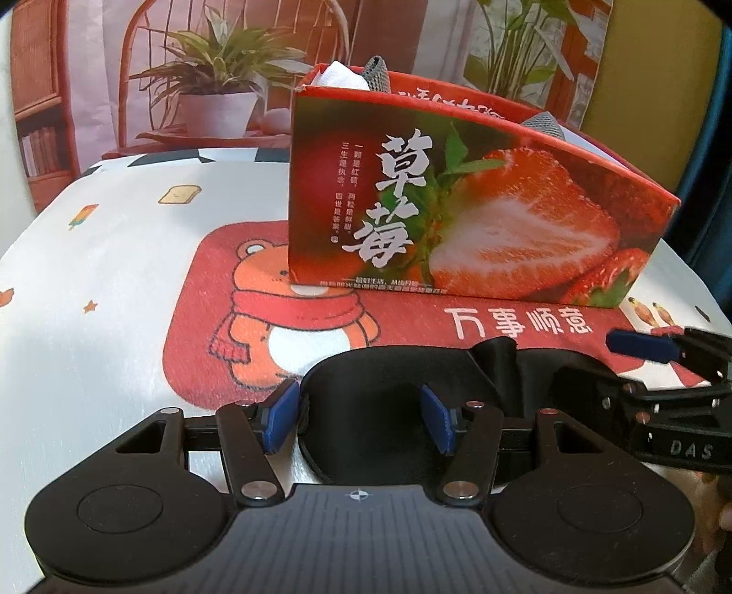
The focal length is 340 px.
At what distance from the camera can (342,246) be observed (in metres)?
0.199

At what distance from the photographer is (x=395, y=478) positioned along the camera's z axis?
0.126 metres

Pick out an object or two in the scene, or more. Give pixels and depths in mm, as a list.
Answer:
- black soft eye mask [379,411]: 137 mm
- white patterned tablecloth [91,274]: 198 mm
- red mat [192,329]: 180 mm
- strawberry box [457,205]: 183 mm
- potted plant [215,73]: 412 mm

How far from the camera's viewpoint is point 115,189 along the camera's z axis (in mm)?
297

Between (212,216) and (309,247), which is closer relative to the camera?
(309,247)

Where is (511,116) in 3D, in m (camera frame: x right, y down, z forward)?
(0.173, -0.218, 0.330)

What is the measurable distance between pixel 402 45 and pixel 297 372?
1.682 ft

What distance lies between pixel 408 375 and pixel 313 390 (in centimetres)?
4.3

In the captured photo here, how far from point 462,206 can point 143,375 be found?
0.649ft

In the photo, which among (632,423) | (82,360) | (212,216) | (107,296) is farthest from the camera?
(212,216)

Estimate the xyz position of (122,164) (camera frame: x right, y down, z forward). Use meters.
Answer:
(-0.332, -0.191, 0.356)

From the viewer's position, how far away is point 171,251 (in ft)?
0.750

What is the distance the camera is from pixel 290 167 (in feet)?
0.534

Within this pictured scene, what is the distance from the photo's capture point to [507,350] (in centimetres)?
16.3

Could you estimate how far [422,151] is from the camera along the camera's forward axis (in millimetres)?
160

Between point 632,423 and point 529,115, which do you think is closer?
point 632,423

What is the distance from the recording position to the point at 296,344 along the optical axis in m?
0.184

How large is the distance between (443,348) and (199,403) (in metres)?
0.123
